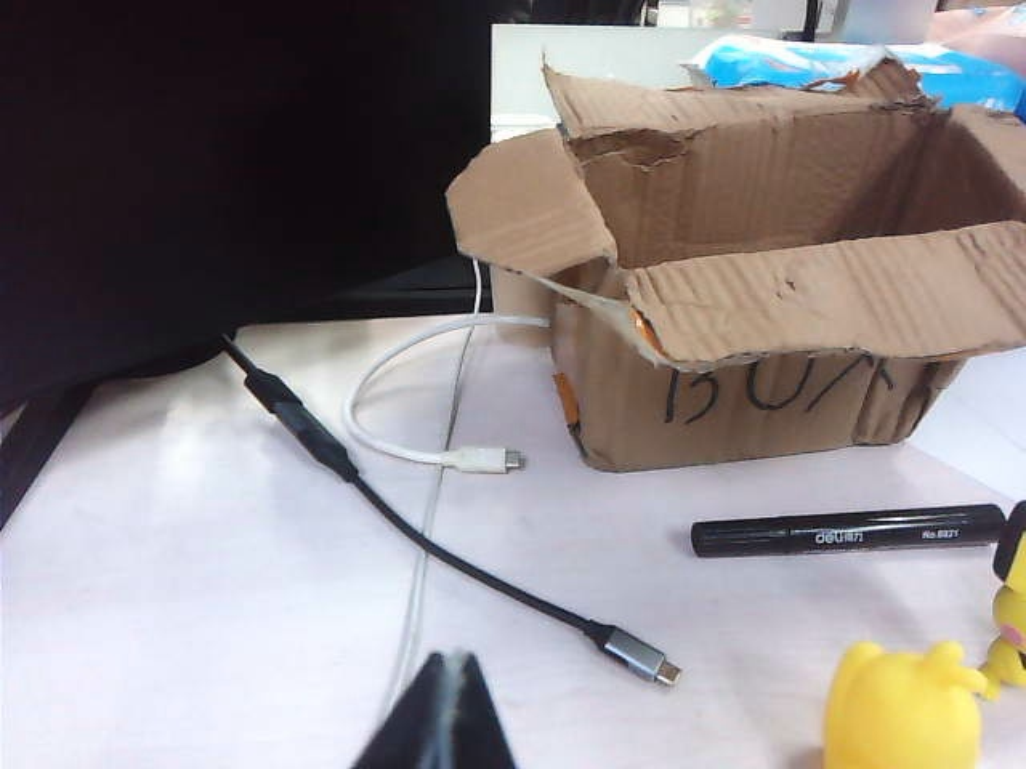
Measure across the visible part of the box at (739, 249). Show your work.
Physical size ≈ 18.6 cm
Edges: (734, 90), (746, 457)
Apparent size = sqrt((746 - 734)^2 + (457 - 90)^2) = 367 px
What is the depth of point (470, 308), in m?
0.514
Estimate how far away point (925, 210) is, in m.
0.371
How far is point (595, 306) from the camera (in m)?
0.249
